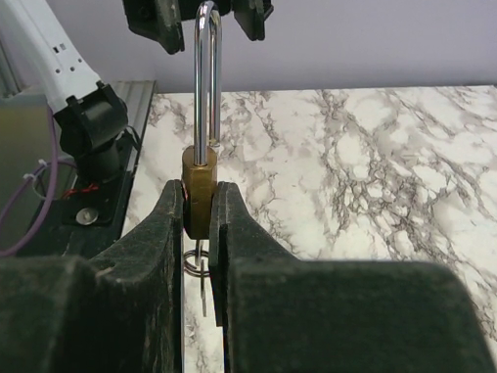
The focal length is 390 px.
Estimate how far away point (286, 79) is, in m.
0.82
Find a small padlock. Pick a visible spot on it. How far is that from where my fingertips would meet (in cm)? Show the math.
Where the fingertips would meet: at (204, 187), depth ≈ 14.9 cm
Small padlock: at (199, 177), depth ≈ 12.7 cm
Forward = object depth - fingertip depth = 12.7 - 14.9 = -2.2 cm
Right of the fingertips ≈ -0.1 cm
Down from the fingertips ≈ -0.6 cm
Distance = √(forward² + right² + down²) = √((-2.2)² + (-0.1)² + (-0.6)²) = 2.3 cm
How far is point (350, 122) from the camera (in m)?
0.70
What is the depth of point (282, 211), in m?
0.54
